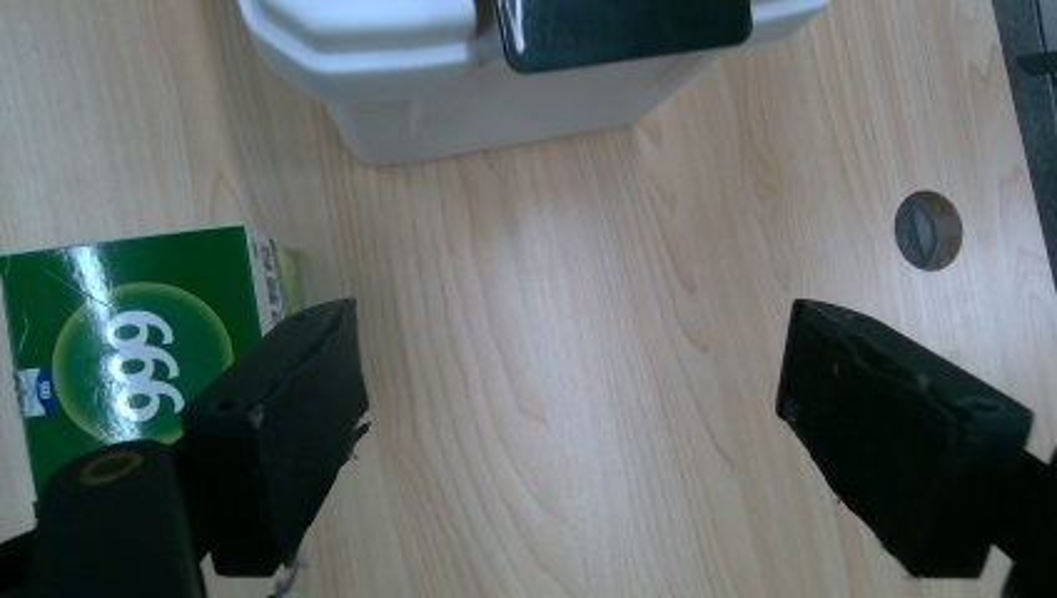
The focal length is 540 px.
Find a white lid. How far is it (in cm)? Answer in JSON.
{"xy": [357, 48], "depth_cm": 13.3}
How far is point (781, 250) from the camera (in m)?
0.307
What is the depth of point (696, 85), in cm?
30.1
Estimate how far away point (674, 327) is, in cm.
29.3
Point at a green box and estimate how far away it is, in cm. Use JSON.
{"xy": [138, 312], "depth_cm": 17.7}
